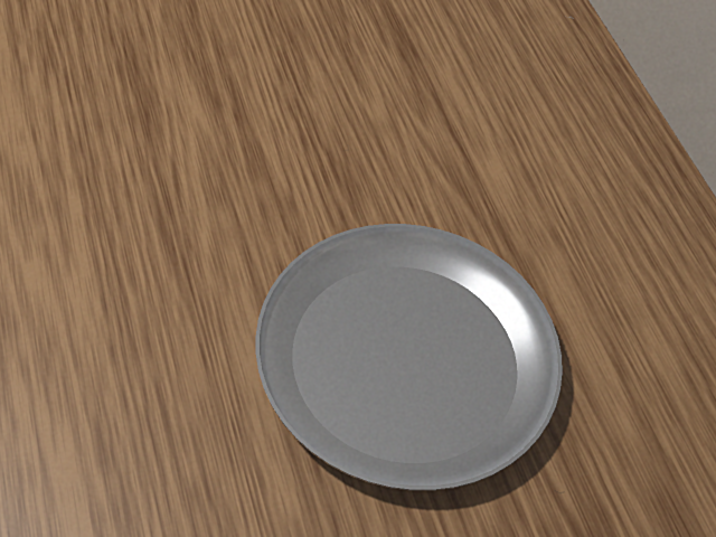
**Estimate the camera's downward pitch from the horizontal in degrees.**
approximately 55 deg

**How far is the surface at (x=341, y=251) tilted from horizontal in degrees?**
approximately 37 deg

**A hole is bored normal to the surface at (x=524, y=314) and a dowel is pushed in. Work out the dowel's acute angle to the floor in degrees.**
approximately 57 deg

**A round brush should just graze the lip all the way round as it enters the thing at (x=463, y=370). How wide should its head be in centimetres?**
approximately 14.3 centimetres

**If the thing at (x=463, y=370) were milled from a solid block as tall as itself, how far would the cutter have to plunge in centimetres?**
approximately 1.3 centimetres

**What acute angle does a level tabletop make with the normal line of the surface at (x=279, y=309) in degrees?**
approximately 54 deg

